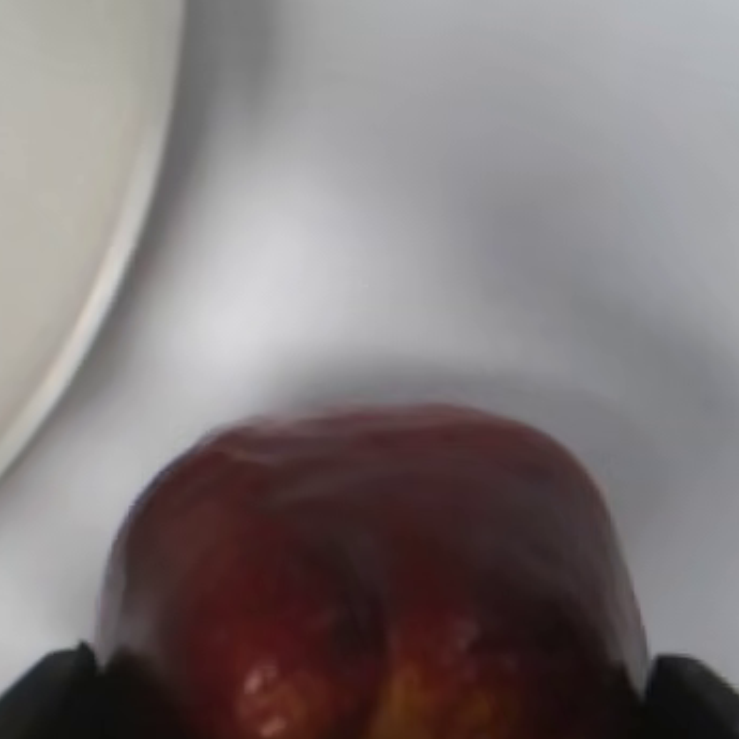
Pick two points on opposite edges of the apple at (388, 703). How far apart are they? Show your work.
Real size ≈ 5.4 cm
Endpoints: (106, 703), (639, 703)
Size in the image = 639 − 106 = 533 px
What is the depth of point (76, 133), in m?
0.146
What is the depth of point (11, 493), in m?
0.165
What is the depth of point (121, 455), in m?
0.164
